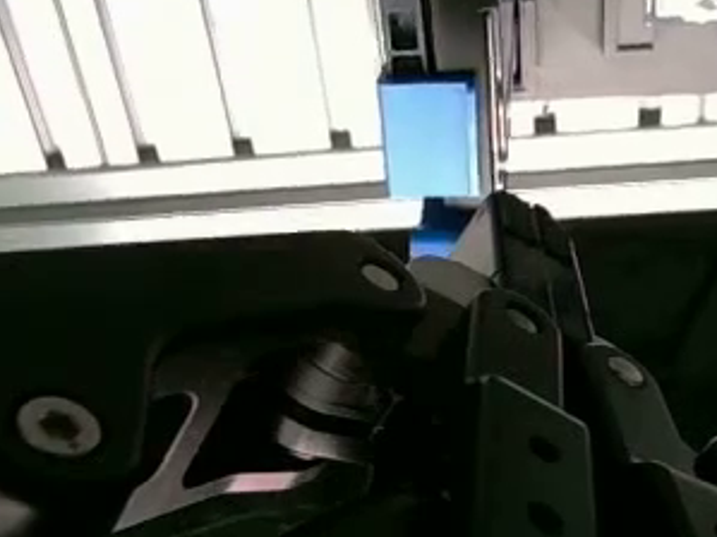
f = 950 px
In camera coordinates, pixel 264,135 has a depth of 0.383 metres.
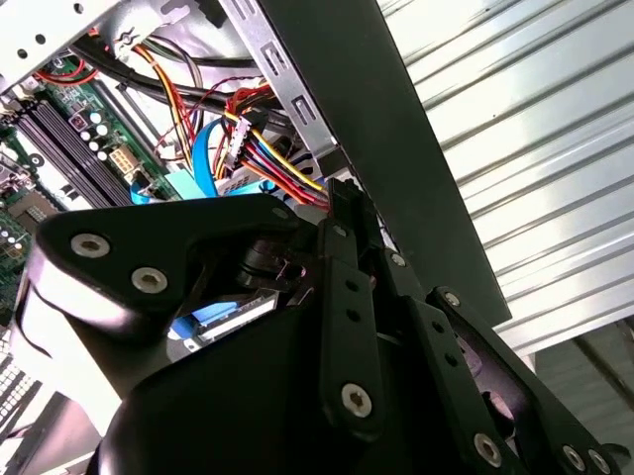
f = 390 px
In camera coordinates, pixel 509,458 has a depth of 0.067 metres.
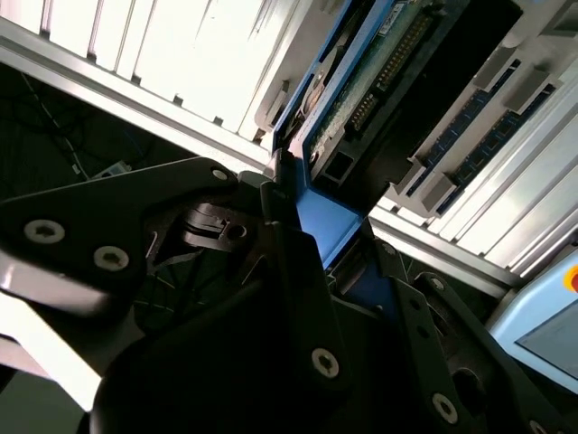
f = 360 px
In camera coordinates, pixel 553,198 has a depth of 0.362 metres.
